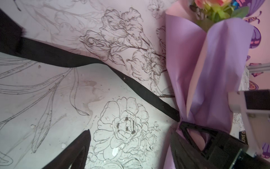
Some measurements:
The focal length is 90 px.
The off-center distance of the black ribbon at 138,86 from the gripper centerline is 2.1 cm to the right.
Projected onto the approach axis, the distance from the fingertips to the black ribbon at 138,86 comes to 11.1 cm.
